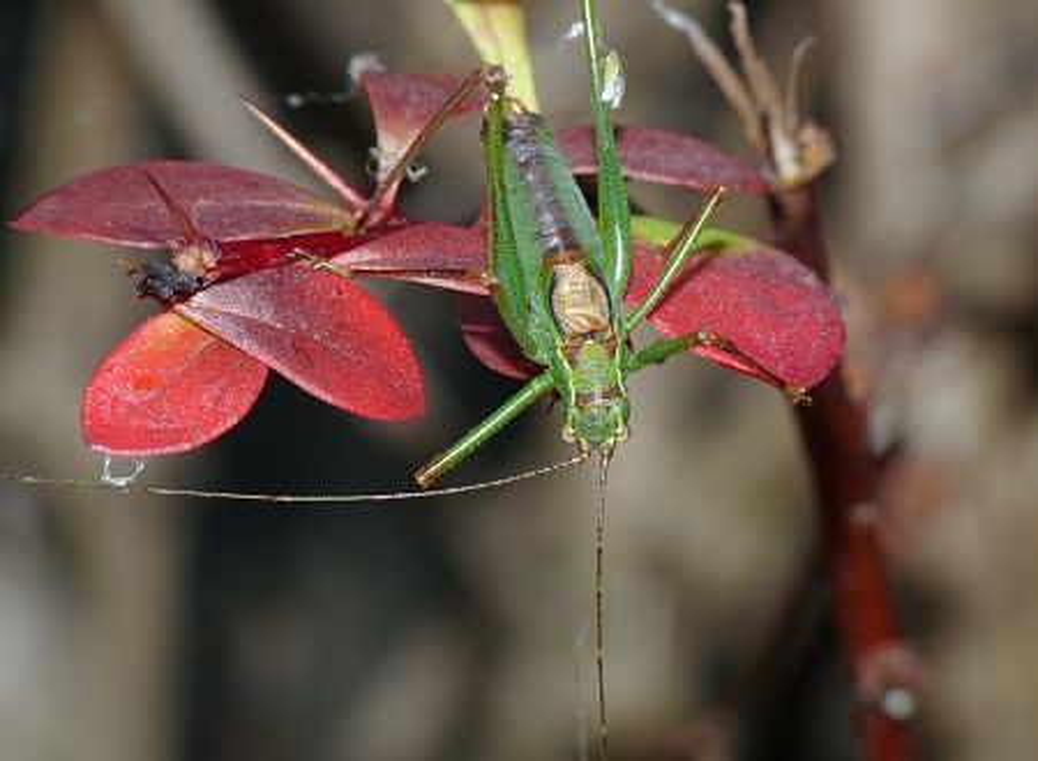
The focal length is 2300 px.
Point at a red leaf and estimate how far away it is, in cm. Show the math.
Location: (192, 192)
Edges: (12, 222), (347, 213)
Apparent span = sqrt((347 - 12)**2 + (222 - 213)**2) = 335 px
Real span ~ 1.6 cm
Depth = focal length * real span / apparent span = 2300 * 1.6 / 335 = 11.0 cm
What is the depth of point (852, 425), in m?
0.134
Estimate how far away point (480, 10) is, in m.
0.130
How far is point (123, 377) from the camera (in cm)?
10.7
